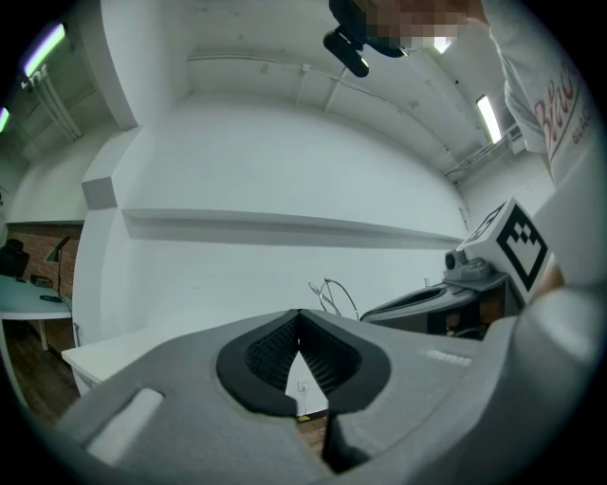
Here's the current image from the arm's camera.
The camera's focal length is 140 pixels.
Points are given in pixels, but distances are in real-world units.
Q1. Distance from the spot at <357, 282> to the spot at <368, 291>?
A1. roughly 5.0 inches

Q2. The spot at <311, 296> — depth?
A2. 34.9 inches from the camera.

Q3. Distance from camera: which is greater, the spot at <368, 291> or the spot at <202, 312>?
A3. Probably the spot at <368, 291>.

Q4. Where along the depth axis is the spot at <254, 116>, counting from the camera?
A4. Looks like 41.4 inches.

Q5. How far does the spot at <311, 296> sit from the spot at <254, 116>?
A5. About 64.3 inches, straight-line.

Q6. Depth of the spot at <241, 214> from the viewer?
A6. Estimated at 31.5 inches.

